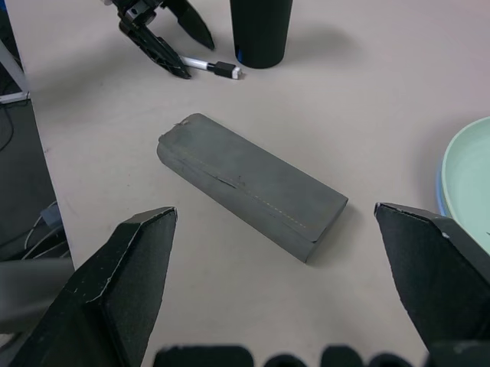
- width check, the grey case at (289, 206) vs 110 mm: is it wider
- nope
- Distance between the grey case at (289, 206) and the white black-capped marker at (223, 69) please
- 19.3 cm
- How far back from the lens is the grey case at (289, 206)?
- 21.5 cm
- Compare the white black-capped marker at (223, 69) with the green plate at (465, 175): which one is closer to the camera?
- the green plate
